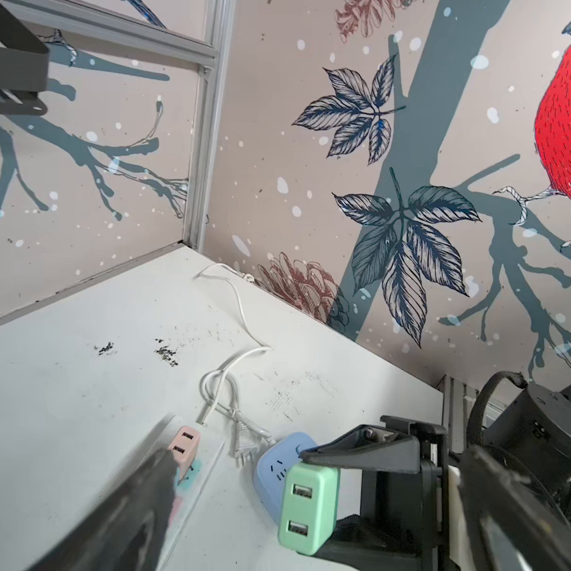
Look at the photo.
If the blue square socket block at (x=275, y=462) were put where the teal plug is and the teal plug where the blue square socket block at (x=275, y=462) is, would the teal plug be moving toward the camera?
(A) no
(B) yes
A

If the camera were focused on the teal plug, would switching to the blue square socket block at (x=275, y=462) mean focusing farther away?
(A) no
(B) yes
B

